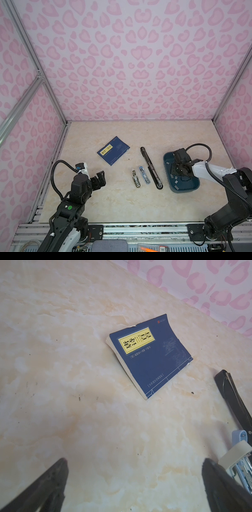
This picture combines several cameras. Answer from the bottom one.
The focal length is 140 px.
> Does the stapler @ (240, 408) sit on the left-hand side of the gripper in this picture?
No.
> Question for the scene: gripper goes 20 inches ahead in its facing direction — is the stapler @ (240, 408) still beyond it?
No.
